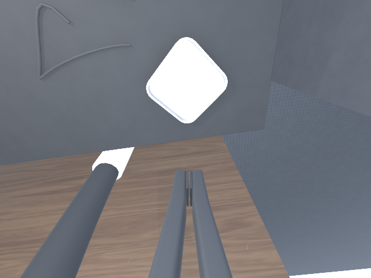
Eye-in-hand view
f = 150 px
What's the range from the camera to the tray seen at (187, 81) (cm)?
Estimated at 34.8 cm.
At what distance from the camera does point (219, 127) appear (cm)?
I'd estimate 42.0 cm.
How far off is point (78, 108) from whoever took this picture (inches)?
Depth: 14.8 in.
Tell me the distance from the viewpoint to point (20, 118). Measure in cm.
I'd estimate 38.4 cm.
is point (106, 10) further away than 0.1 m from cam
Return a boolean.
True
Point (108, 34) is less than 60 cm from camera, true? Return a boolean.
True
